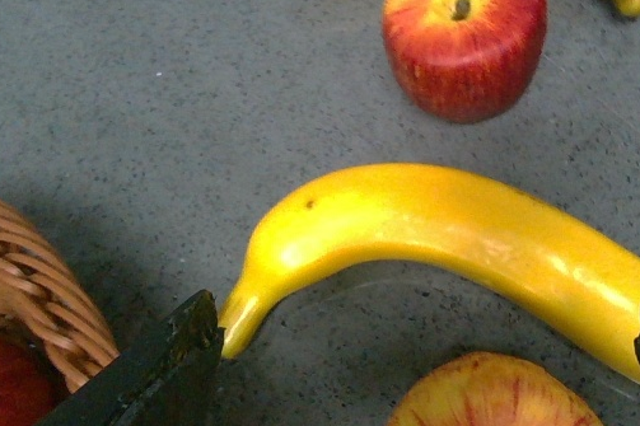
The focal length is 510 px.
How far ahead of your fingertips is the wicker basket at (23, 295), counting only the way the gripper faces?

0.046 m

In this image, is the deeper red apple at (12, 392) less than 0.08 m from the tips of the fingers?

nope

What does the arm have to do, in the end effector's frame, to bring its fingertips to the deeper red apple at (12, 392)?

left by 0.134 m, then down by 0.078 m, then forward by 0.038 m

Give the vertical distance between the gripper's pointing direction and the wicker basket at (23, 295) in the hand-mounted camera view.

down by 0.041 m

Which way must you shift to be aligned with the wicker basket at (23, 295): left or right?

left

